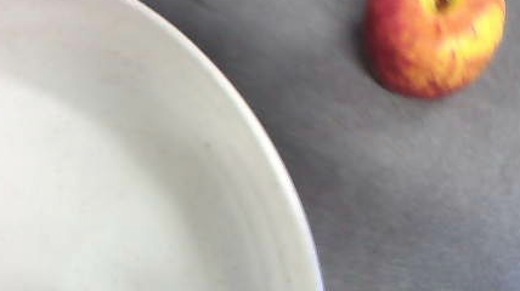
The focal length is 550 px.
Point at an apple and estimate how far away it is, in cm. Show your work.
Pixel: (434, 7)
Edge pixels: (365, 19), (504, 19)
Span in pixels = 504 - 365 = 139 px
Actual span ≈ 7.2 cm
Distance from the camera = focal length * actual span / span in pixels = 550 * 7.2 / 139 = 28.5 cm
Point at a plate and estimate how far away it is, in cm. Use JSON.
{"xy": [122, 247], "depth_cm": 17.0}
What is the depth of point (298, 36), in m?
0.33
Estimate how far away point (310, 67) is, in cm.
32.6
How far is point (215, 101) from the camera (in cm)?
13.5
